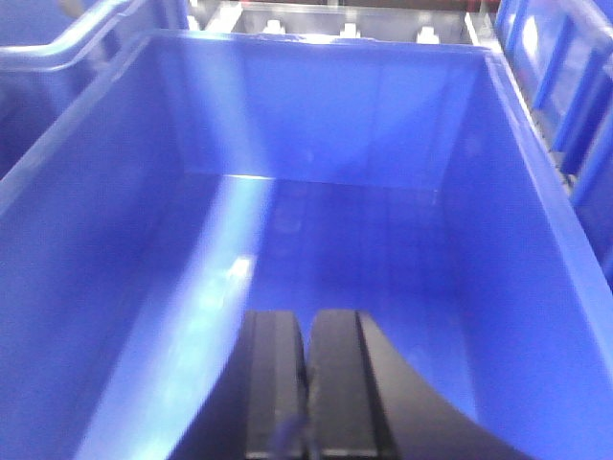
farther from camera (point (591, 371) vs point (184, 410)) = point (184, 410)
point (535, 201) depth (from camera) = 31 cm
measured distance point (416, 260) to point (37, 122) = 37 cm
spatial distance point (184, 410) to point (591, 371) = 27 cm
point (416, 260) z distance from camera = 48 cm
